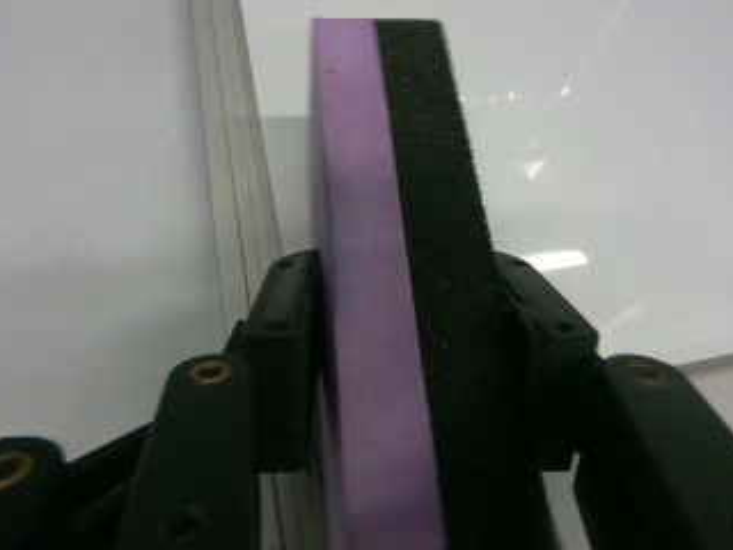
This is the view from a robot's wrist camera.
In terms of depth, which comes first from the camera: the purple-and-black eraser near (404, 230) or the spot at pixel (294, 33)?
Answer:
The purple-and-black eraser near (404, 230).
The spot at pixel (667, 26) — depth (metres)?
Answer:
0.200 metres.
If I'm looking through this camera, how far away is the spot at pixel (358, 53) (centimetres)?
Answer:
10.8 centimetres.
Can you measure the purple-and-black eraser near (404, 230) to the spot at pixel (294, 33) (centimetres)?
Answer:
12.3 centimetres.
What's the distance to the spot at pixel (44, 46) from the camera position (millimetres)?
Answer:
167 millimetres.
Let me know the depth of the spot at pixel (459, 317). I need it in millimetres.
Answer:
83 millimetres.
